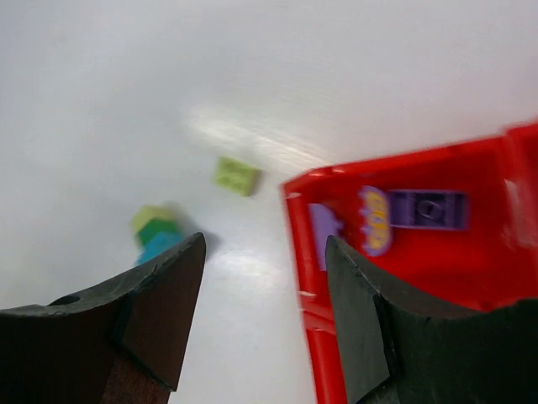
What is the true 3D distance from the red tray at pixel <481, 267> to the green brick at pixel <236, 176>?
Around 24.1 centimetres.
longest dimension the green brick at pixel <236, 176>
Somewhere around 4.7 centimetres.
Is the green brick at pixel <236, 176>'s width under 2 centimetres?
no
